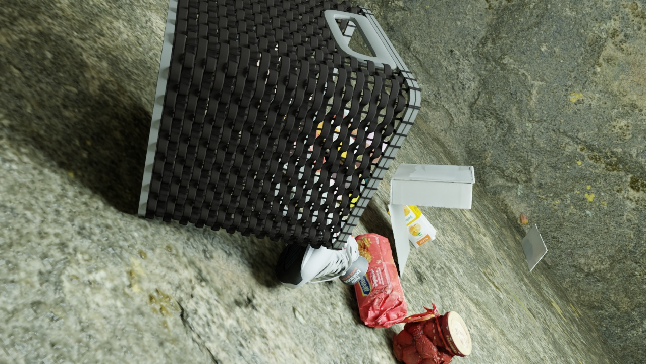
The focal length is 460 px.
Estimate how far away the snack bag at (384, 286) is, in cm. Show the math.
Edges: (368, 233), (387, 328)
Physical size parallel to the image plane ~ 16.2 cm
Size in the image = sqrt((387 - 368)**2 + (328 - 233)**2) = 97 px
Distance = focal length * physical size / size in the image = 460 * 16.2 / 97 = 76.8 cm
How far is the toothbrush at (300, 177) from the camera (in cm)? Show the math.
Edges: (312, 144), (291, 199)
Physical size parallel to the image plane ~ 9.5 cm
Size in the image = sqrt((312 - 291)**2 + (199 - 144)**2) = 59 px
Distance = focal length * physical size / size in the image = 460 * 9.5 / 59 = 74.1 cm
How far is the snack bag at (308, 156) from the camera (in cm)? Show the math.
Edges: (327, 105), (292, 198)
Physical size parallel to the image plane ~ 18.1 cm
Size in the image = sqrt((327 - 292)**2 + (198 - 105)**2) = 99 px
Distance = focal length * physical size / size in the image = 460 * 18.1 / 99 = 84.1 cm
